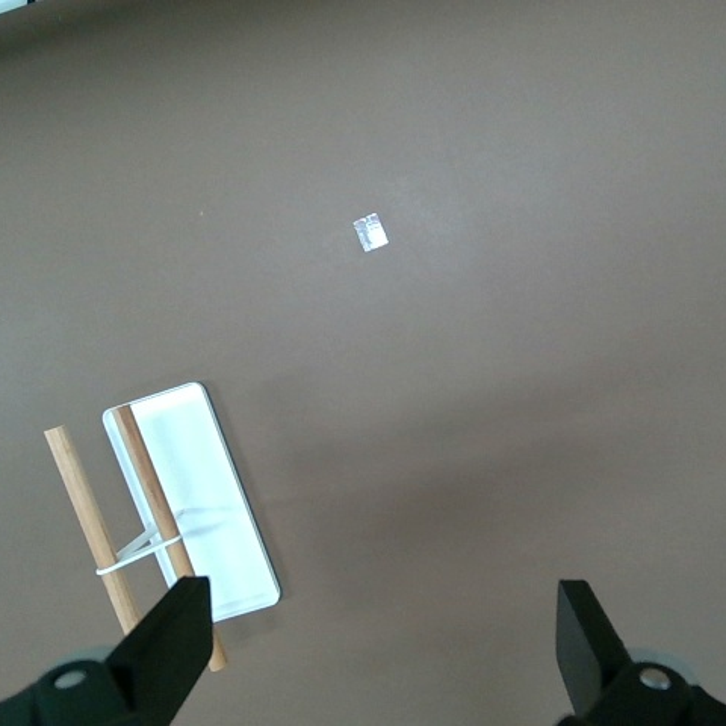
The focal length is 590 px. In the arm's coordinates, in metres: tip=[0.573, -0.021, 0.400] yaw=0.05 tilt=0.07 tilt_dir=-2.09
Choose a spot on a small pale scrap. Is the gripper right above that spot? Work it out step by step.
Small pale scrap: pixel (369, 230)
Going straight down, the gripper lands at: (429, 370)
Error right in the image ≈ -0.054 m
Error up in the image ≈ 0.134 m
Image right, in the arm's axes = (cos(yaw), sin(yaw)) = (cos(0.05), sin(0.05)) = (0.999, 0.050)
Image up, in the arm's axes = (-sin(yaw), cos(yaw)) = (-0.050, 0.999)
Move = error right × image right + error up × image up = -0.054 × (0.999, 0.050) + 0.134 × (-0.050, 0.999) = (-0.061, 0.131) m
Target = tip + move = (0.573, -0.021) + (-0.061, 0.131) = (0.512, 0.110) m
Distance to move = √((-0.061)² + 0.131²) = 0.145 m
Lined up (within 0.02 m)? 0.145 ≥ 0.02, so no
